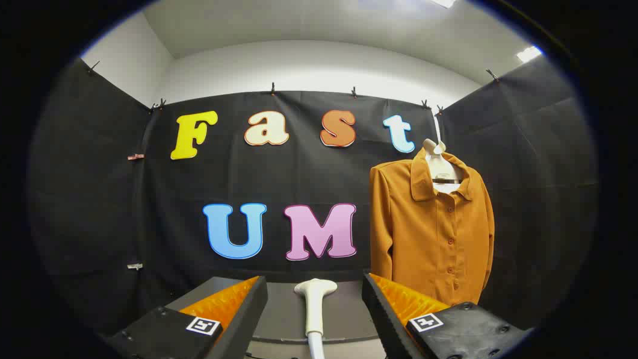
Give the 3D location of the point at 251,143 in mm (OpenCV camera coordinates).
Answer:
(-355, -226, 988)

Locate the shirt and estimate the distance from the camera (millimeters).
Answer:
(433,230), 431 millimeters

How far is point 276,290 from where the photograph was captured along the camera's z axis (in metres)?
0.49

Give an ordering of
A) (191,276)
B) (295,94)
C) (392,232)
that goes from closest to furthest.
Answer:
(392,232), (191,276), (295,94)

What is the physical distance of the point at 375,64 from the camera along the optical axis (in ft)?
4.29

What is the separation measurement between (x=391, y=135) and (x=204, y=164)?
3.580ft

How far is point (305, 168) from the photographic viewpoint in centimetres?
100.7

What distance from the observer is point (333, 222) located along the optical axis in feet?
3.18

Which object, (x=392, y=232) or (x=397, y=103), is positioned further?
(x=397, y=103)

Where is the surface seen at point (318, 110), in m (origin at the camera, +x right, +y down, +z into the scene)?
(0.000, -0.465, 1.095)

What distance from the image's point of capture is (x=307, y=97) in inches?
43.49

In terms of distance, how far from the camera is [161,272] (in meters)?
0.73

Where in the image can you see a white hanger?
(440, 158)

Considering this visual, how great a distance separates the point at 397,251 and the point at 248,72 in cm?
144.5

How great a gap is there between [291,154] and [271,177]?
0.570ft

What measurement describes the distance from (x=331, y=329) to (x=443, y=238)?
0.38 m

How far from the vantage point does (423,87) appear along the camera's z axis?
4.354 ft

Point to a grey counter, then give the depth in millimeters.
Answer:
[286,314], 354 millimeters

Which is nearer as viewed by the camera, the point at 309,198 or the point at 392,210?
the point at 392,210

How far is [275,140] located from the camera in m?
1.01
